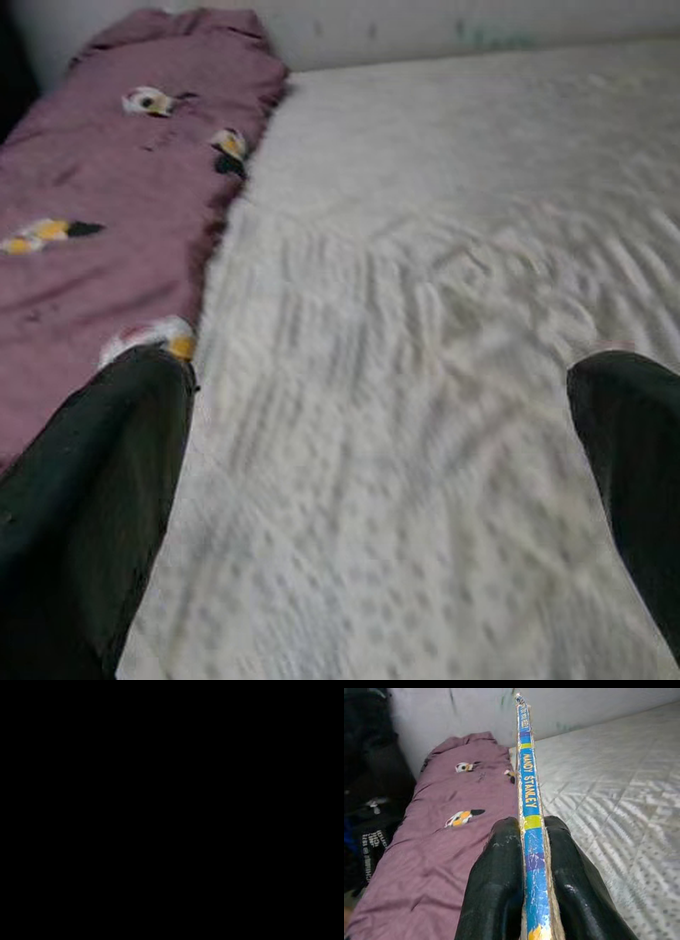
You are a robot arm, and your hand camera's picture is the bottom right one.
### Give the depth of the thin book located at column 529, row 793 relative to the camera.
Maybe 0.096 m.

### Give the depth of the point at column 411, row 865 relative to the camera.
Maybe 0.540 m.

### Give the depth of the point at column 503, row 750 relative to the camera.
Maybe 1.123 m.

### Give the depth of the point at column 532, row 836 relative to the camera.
Maybe 0.075 m.

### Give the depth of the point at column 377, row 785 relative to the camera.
Maybe 0.981 m.

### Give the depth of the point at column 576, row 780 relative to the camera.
Maybe 0.759 m.

